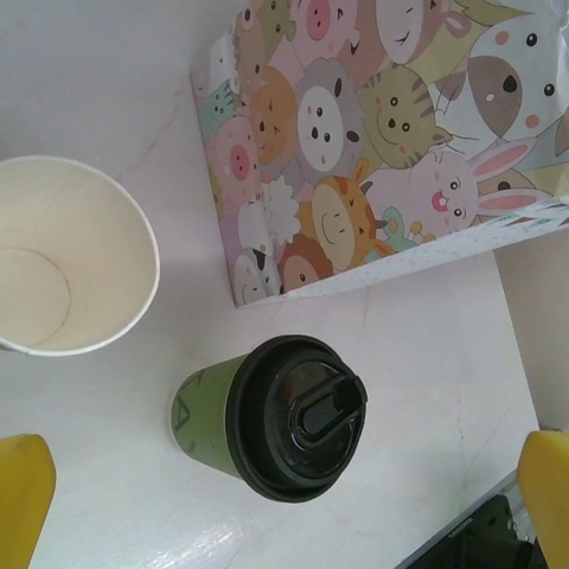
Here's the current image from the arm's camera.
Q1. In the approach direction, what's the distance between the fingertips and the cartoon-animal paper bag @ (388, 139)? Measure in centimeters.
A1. 18.1 centimeters

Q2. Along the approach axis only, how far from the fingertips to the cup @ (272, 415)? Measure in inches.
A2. 4.4 inches

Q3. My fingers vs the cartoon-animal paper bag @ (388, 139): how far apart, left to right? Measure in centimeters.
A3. Right: 5.5 centimeters

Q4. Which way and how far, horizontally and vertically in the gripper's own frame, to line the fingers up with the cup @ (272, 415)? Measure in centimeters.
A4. Left: 0.5 centimeters and down: 8.8 centimeters

